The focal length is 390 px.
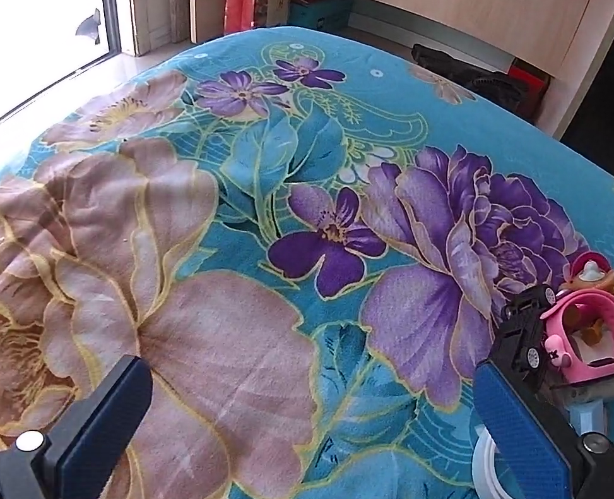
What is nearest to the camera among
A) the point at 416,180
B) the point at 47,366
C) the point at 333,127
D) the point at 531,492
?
the point at 531,492

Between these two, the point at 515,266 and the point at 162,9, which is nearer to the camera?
the point at 515,266

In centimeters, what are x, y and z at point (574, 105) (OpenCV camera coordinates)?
(65.1, -35.0, 73.2)

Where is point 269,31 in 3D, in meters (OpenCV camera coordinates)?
(-0.045, -0.256, 0.402)

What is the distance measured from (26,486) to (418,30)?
5.564ft

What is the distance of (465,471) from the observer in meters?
0.15

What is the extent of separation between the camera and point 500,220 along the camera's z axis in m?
0.25

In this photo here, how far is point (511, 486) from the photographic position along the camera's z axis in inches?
5.66

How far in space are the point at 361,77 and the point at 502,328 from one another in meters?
0.27

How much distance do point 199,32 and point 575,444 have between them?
4.848 feet

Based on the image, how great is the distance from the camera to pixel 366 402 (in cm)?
16.6

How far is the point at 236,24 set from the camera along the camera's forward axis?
1148mm

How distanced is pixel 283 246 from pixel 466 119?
233mm

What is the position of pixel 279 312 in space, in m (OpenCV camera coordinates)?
(-0.013, 0.031, 0.191)

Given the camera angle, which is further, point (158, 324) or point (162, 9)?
point (162, 9)

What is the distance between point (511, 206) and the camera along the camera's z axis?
26.2 centimetres

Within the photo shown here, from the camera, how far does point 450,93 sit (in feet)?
1.16

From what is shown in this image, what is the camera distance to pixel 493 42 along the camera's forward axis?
3.632 feet

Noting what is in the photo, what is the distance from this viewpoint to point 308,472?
0.14 meters

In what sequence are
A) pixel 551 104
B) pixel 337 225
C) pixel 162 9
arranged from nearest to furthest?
pixel 337 225, pixel 551 104, pixel 162 9

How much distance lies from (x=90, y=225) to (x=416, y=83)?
0.32m

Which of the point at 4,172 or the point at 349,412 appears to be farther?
the point at 4,172

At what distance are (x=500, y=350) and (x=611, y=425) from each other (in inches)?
4.09
